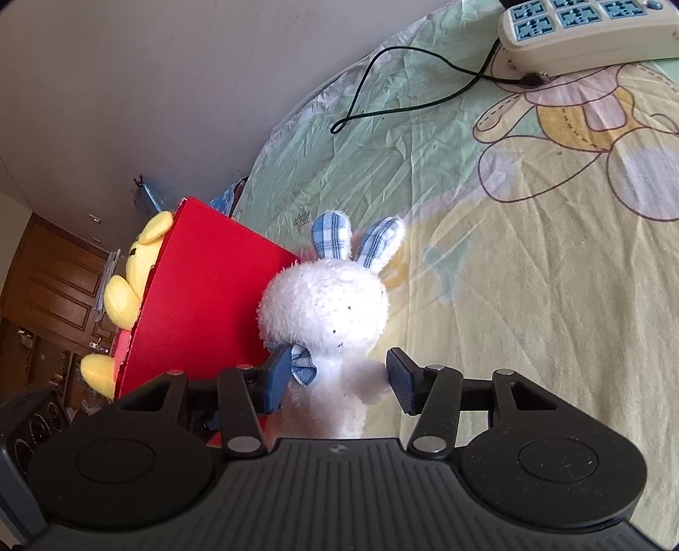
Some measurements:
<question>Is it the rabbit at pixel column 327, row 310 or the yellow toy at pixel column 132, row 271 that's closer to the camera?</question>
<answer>rabbit</answer>
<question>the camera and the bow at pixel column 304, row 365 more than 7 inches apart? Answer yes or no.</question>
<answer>No.</answer>
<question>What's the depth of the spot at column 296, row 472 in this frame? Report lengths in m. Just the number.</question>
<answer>0.050</answer>
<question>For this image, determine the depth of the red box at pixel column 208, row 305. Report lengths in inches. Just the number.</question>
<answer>9.2</answer>
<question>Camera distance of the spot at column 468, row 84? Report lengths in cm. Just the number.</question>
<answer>22.2</answer>
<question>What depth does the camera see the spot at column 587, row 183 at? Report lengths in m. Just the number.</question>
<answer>0.125</answer>
